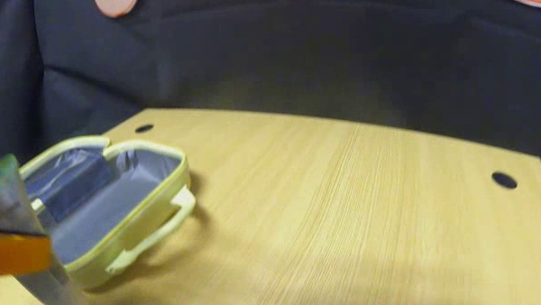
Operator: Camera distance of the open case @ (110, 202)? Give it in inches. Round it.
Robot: 17 inches.
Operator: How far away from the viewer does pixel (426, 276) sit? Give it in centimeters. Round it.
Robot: 26 centimeters.
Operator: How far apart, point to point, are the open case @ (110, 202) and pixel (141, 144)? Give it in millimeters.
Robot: 127 millimeters.
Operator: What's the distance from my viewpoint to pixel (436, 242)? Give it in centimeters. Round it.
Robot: 30 centimeters.
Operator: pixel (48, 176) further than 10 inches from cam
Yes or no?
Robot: Yes.
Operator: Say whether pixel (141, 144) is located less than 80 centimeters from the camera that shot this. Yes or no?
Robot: Yes.
